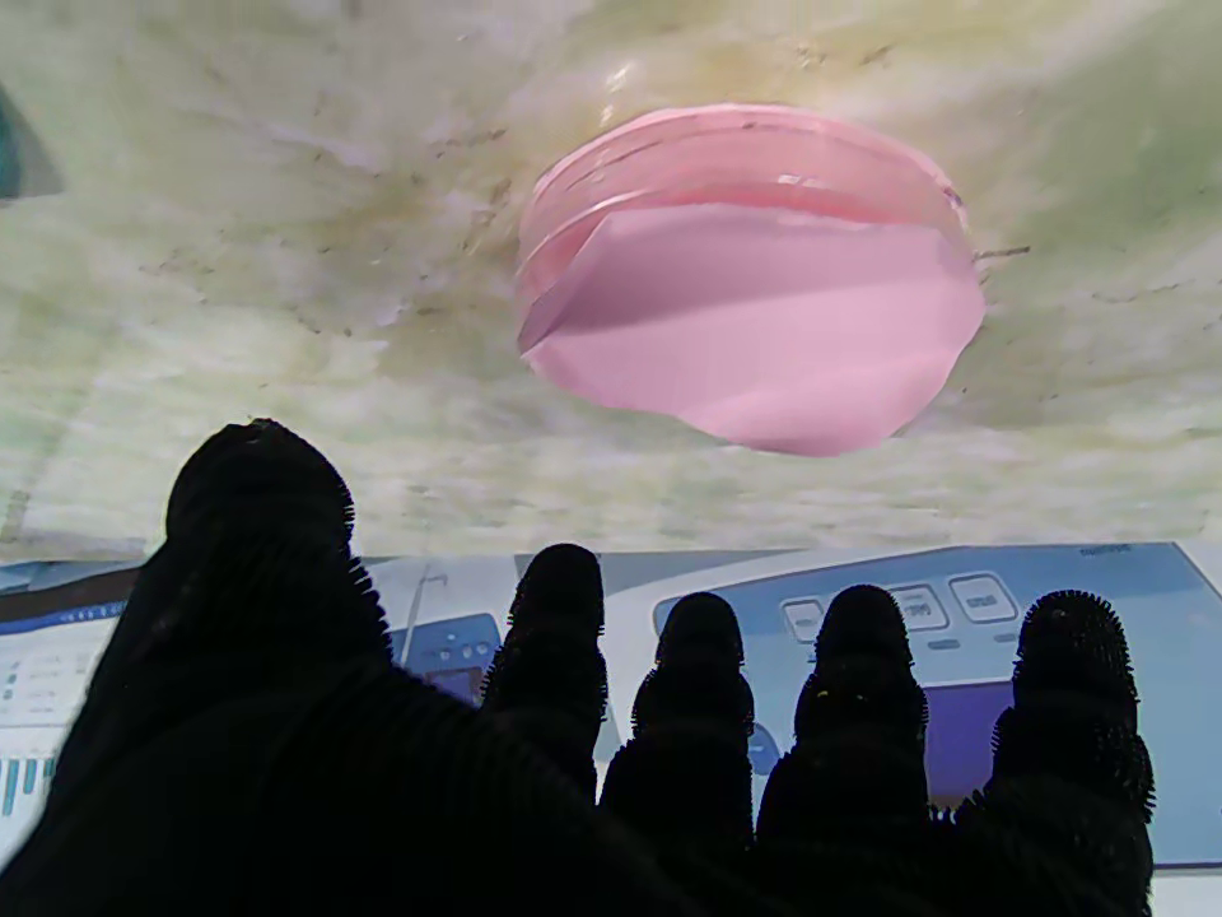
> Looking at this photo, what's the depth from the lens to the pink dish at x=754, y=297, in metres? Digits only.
0.121
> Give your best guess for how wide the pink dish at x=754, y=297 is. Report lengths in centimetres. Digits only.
8.7
